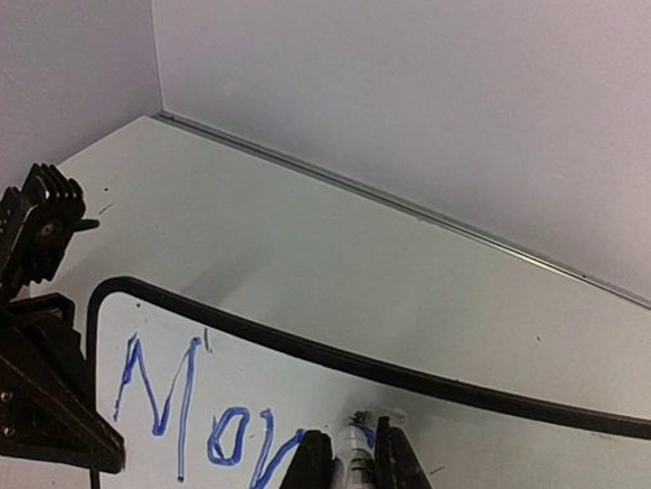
The surface at x=8, y=409 nearer to the lens than the grey back wall located at x=464, y=68? Yes or no? yes
The surface at x=532, y=29 nearer to the lens than the surface at x=582, y=237? Yes or no? yes
The surface at x=63, y=207 nearer to the lens than the surface at x=450, y=242? Yes or no? yes
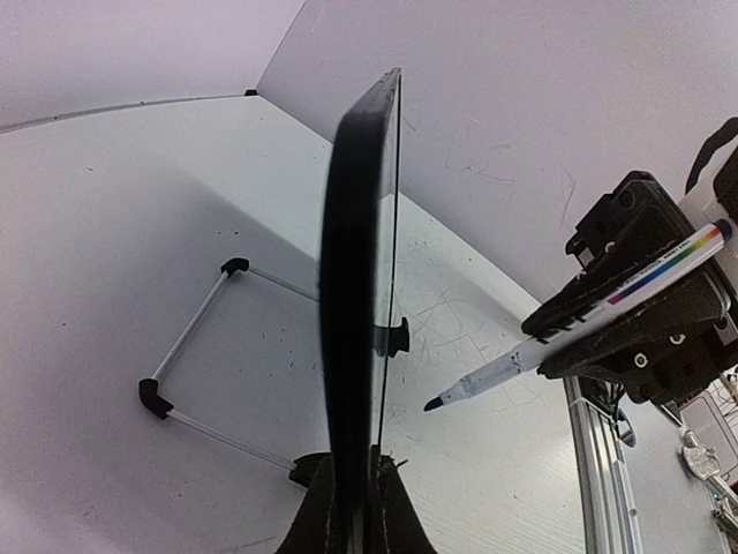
The marker located at x=577, y=327 nearer to the lens than the surface at x=260, y=260? Yes or no? yes
The surface at x=541, y=119 nearer to the lens than the surface at x=309, y=516? Yes or no? no
The surface at x=324, y=164 nearer to the lens than the surface at x=32, y=195? Yes or no? no
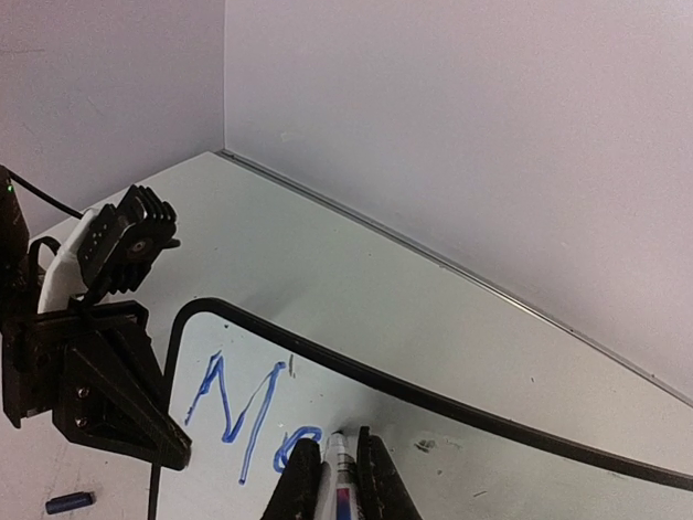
The marker located at x=339, y=488 nearer to the lens than the surface at x=241, y=439? Yes or no? yes
The surface at x=464, y=179 nearer to the lens than the surface at x=46, y=489? Yes or no? no
The surface at x=539, y=211 nearer to the lens than the surface at x=124, y=162? Yes or no? yes
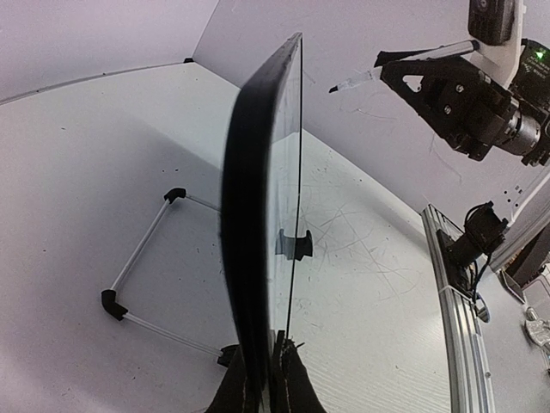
The surface at x=380, y=356 nearer to the lens than the small black-framed white whiteboard located at x=259, y=215? Yes or no? no
The surface at x=272, y=378 nearer to the lens than the surface at x=76, y=360? Yes or no? yes
The surface at x=87, y=363 nearer to the lens than the surface at x=414, y=33? Yes or no? yes
